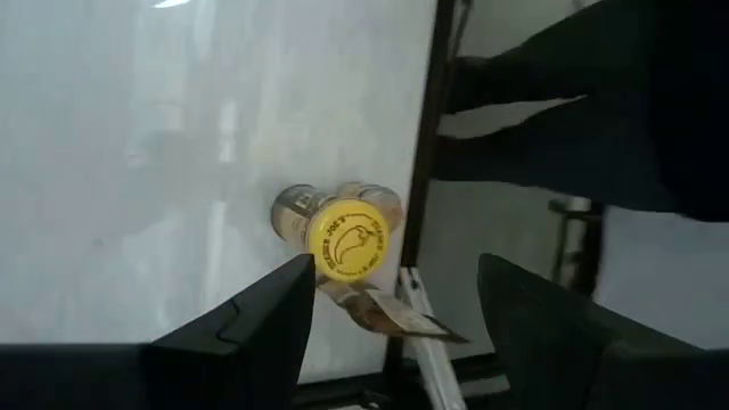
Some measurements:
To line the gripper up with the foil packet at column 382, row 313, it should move 0.000m left and 0.097m down.
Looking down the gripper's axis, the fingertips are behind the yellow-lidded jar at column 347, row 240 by 0.112m.
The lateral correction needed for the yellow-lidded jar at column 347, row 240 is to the left.
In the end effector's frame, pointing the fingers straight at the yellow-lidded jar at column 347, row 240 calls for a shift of 0.022m left and 0.042m down.
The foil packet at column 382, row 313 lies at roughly 0.250m from the camera.
